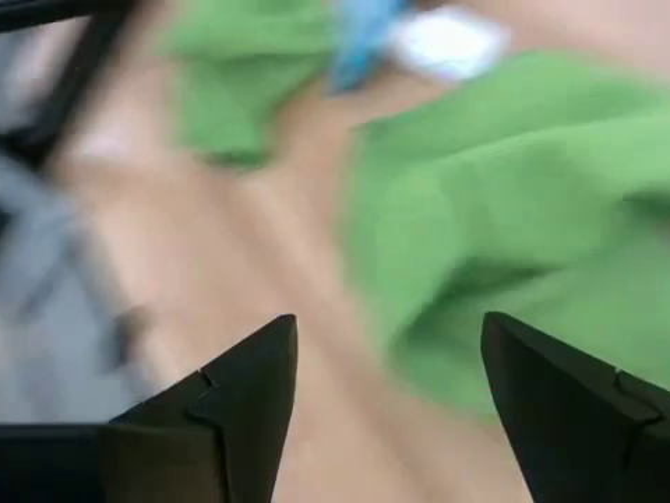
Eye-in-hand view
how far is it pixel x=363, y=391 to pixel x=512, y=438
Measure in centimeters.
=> 21.6 centimeters
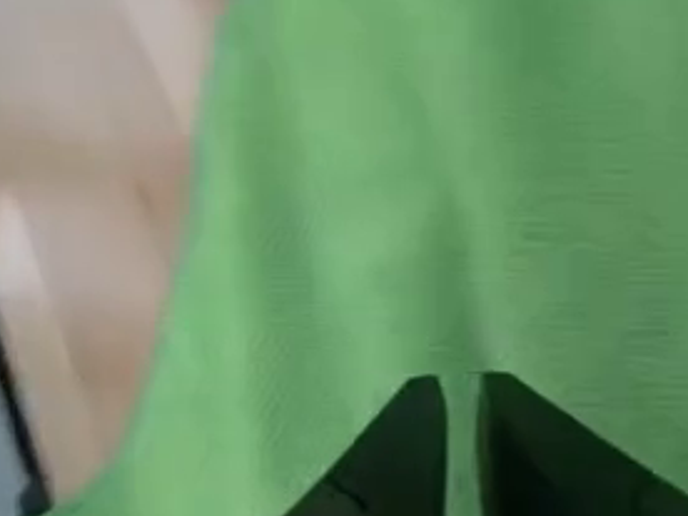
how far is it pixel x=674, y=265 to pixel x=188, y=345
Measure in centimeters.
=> 13.4 centimeters
